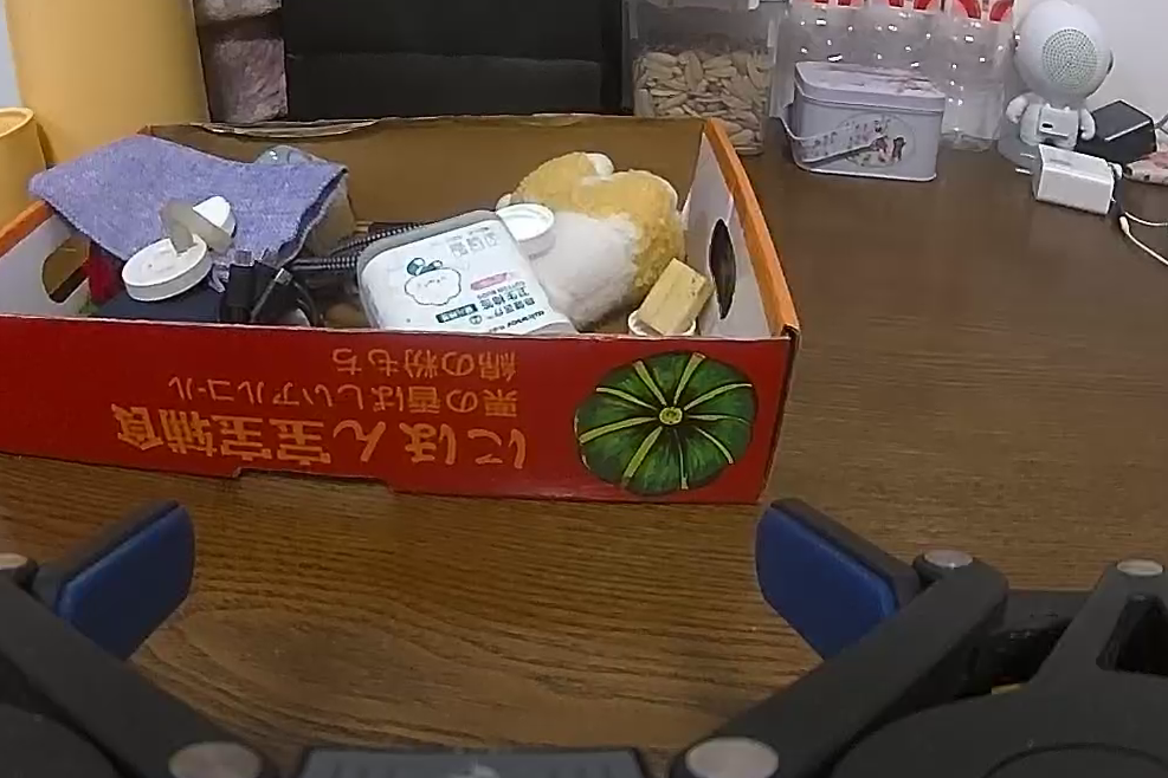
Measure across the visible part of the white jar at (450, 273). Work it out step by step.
Real size ≈ 6.6 cm
Edges: (356, 273), (535, 273)
Size in the image = 535 - 356 = 179 px
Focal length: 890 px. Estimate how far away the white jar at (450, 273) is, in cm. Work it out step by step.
Depth = focal length * real size / size in the image = 890 * 6.6 / 179 = 32.8 cm
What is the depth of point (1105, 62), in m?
0.525
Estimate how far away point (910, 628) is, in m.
0.072
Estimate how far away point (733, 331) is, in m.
0.332
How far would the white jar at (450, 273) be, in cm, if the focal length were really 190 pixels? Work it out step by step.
Depth = focal length * real size / size in the image = 190 * 6.6 / 179 = 7.0 cm
